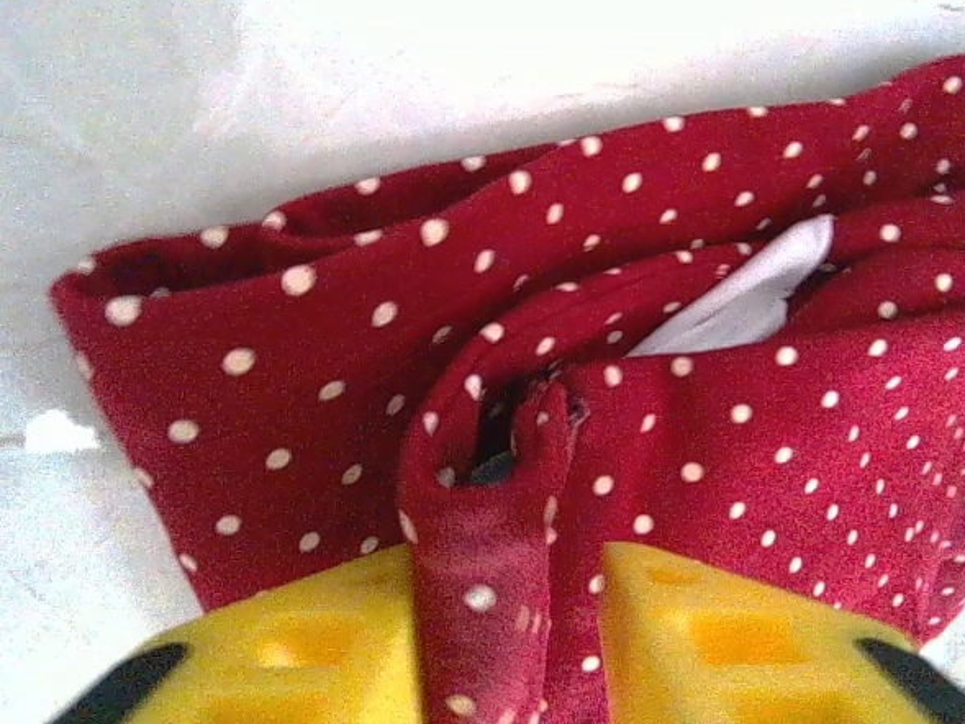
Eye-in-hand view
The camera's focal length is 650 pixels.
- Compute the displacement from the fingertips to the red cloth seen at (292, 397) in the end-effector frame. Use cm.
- left 2.9 centimetres / up 2.9 centimetres / forward 0.2 centimetres
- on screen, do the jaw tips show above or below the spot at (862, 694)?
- above
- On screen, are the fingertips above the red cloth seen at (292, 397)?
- no
